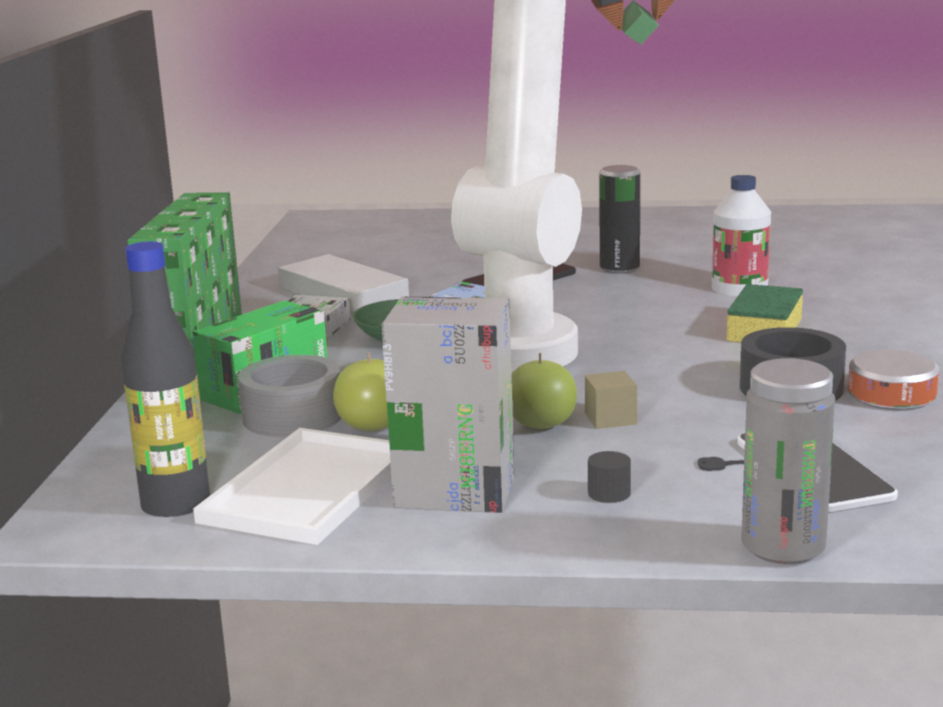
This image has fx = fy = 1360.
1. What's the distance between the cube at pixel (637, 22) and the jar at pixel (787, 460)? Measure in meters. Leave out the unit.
0.74
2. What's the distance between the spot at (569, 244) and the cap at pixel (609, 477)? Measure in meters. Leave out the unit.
0.37
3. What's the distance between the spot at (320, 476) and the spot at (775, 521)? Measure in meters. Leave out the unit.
0.41
